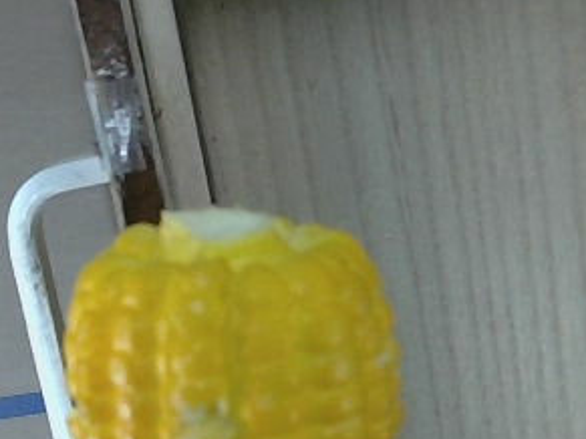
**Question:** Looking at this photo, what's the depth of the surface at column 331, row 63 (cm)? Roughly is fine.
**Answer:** 27

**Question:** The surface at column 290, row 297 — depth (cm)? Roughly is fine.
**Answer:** 12

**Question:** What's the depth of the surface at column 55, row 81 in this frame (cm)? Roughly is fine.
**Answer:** 37

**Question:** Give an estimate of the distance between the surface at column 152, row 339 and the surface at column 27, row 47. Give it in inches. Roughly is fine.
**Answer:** 11

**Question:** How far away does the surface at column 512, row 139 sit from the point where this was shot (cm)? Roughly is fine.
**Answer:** 28

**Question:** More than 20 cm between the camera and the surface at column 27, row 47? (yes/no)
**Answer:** yes

